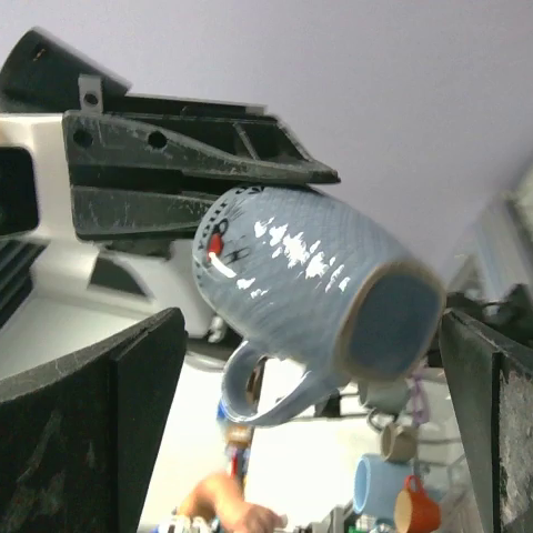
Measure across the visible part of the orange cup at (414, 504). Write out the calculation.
Real size ≈ 6.3 cm
Edge pixels: (395, 504), (438, 504)
Size in pixels = 438 − 395 = 43 px
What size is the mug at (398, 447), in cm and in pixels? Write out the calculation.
Real size ≈ 6.4 cm
Edge pixels: (398, 424), (398, 462)
Size in pixels = 462 − 424 = 38 px
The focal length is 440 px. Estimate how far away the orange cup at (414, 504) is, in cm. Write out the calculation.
Distance = focal length × real size ÷ size in pixels = 440 × 6.3 ÷ 43 = 64.5 cm
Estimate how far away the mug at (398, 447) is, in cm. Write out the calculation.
Distance = focal length × real size ÷ size in pixels = 440 × 6.4 ÷ 38 = 74.1 cm
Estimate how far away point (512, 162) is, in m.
0.68
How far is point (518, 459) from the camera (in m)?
0.09
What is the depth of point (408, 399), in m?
0.84
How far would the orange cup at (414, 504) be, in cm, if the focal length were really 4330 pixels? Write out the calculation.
Distance = focal length × real size ÷ size in pixels = 4330 × 6.3 ÷ 43 = 634.4 cm
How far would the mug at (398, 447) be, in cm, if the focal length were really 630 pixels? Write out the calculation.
Distance = focal length × real size ÷ size in pixels = 630 × 6.4 ÷ 38 = 106.1 cm
